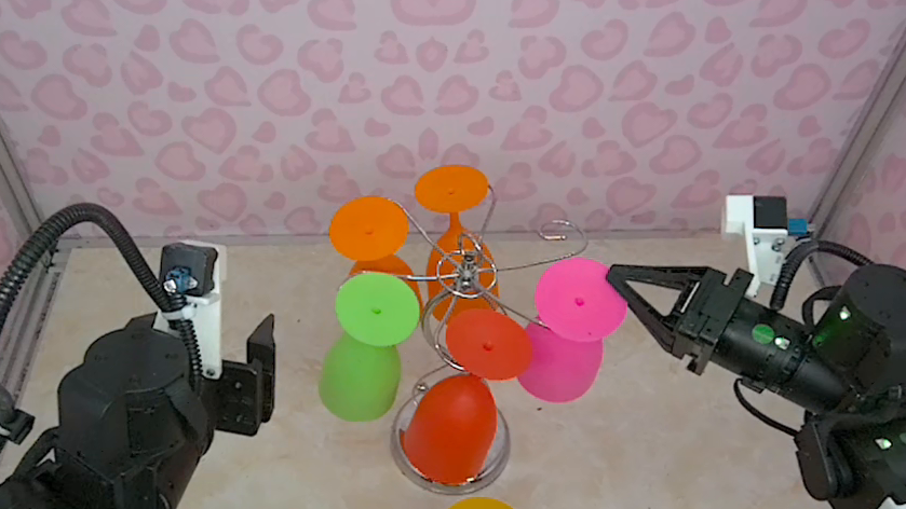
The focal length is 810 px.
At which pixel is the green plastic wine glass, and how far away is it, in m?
(376, 312), 0.712 m
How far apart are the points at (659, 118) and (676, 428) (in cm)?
42.2
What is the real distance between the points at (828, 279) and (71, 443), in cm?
118.0
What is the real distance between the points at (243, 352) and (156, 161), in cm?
30.7
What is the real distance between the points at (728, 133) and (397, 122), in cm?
46.1
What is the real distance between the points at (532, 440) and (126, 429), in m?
0.666
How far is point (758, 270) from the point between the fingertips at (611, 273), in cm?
11.1
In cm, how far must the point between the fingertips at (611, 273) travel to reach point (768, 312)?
12.2
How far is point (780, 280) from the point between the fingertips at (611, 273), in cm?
12.8
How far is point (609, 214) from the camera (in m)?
1.242
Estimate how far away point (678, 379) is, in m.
1.075
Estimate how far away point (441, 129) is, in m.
1.121
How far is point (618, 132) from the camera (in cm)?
112.9
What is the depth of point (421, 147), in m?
1.144
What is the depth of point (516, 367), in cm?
66.2
